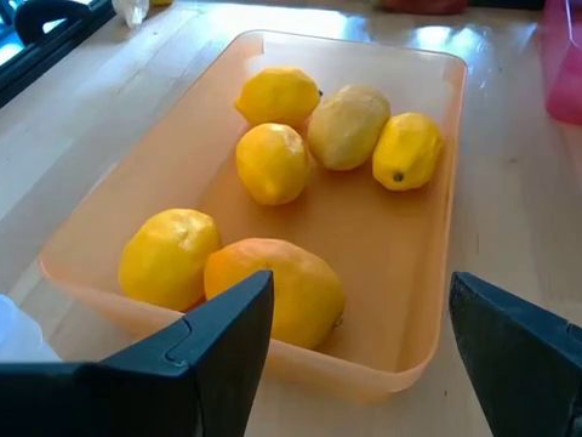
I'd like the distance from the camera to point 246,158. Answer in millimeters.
269 mm
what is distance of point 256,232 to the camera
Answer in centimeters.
27.4 cm
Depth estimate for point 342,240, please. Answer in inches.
10.3 in
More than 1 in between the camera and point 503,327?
Yes
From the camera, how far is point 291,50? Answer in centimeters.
33.8 cm
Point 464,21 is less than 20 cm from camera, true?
No
